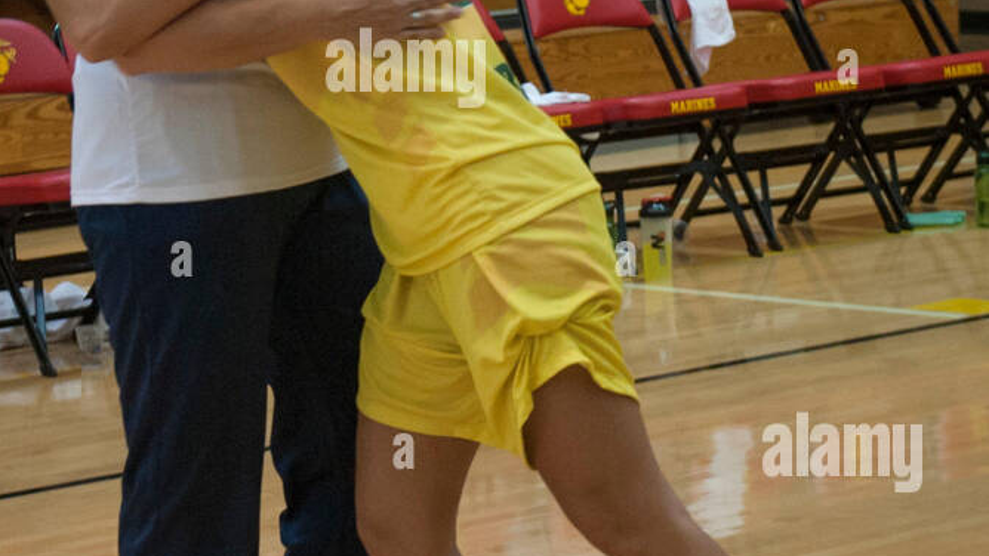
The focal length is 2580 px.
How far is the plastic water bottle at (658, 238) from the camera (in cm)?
784.8
